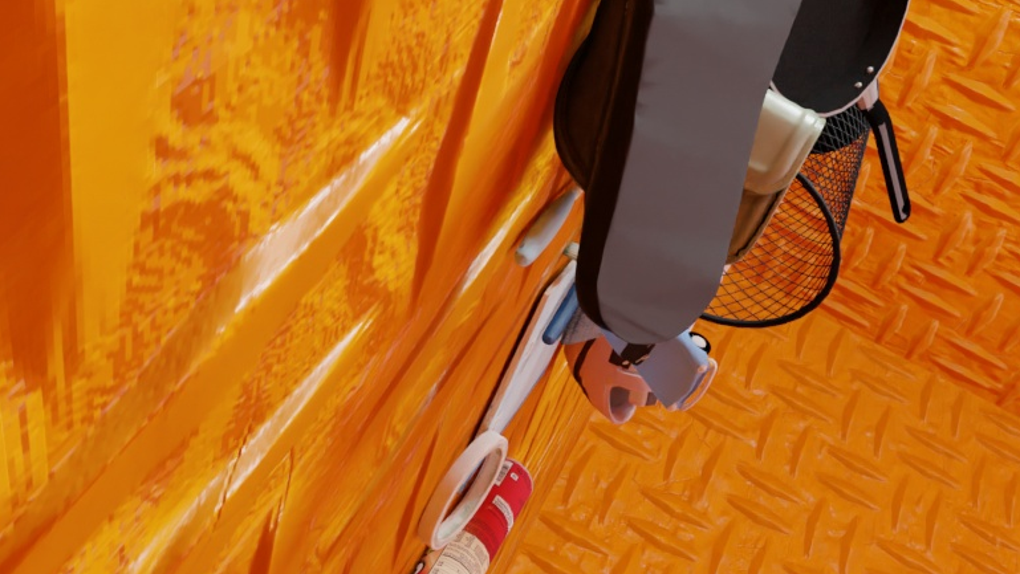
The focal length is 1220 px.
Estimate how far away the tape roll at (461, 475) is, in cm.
88.8
